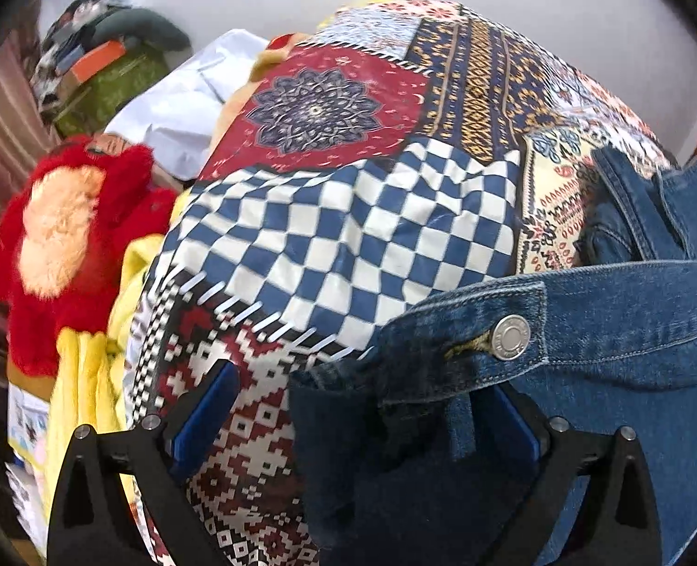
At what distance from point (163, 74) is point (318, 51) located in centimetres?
123.7

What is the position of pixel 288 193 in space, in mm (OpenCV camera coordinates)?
(-31, -46, 140)

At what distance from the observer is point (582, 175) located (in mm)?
138

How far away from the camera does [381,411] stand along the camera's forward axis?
111 millimetres

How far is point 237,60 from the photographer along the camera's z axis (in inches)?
15.88

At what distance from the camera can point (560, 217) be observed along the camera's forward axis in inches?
5.36

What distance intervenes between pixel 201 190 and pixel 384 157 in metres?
0.123

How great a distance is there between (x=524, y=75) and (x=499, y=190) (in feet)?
0.847

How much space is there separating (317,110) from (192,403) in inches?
9.52

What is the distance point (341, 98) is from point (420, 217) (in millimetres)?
166

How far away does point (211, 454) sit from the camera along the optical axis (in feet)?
0.347

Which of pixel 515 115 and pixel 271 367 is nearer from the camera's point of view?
pixel 271 367

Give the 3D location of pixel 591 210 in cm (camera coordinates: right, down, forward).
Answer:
(15.5, -4.7, 12.9)

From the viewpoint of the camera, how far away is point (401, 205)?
142mm

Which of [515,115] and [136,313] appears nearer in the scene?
[136,313]

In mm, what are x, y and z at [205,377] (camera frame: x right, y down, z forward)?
(-52, 34, 90)

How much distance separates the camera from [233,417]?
113 mm

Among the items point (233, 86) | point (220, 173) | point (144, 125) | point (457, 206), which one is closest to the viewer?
point (457, 206)

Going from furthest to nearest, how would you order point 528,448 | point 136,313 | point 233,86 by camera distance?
point 233,86 → point 136,313 → point 528,448

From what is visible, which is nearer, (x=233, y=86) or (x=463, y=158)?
(x=463, y=158)

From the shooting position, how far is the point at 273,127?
0.210 metres

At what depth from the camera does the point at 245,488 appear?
0.106m

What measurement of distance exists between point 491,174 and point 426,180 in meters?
0.042
